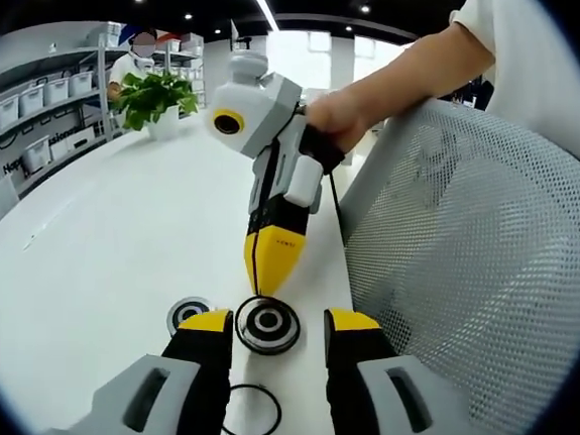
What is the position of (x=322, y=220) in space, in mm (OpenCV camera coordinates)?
(41, 4, 271)

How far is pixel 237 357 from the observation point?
0.418 feet

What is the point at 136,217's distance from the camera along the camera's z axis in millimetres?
264

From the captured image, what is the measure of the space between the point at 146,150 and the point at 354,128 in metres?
0.685

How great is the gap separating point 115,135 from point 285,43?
178.62 inches

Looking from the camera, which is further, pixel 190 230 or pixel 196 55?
pixel 196 55

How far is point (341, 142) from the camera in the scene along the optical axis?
0.664 ft

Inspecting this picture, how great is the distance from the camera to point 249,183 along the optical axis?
35.6 cm

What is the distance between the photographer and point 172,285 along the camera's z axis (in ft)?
0.579

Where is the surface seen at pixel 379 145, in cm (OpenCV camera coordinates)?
(11.8, -9.3, 25.1)

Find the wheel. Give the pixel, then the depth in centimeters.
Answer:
(267, 327), 13.3 centimeters

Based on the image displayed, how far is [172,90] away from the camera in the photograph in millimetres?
596

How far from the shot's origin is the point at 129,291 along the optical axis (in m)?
0.161

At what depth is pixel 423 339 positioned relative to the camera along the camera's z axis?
0.118m

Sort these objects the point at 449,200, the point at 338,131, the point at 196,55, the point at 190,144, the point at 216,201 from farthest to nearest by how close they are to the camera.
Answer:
the point at 196,55, the point at 190,144, the point at 216,201, the point at 338,131, the point at 449,200

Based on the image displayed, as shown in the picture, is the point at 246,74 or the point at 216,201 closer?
the point at 246,74

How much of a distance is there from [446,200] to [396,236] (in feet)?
0.205

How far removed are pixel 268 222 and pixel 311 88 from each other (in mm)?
5546
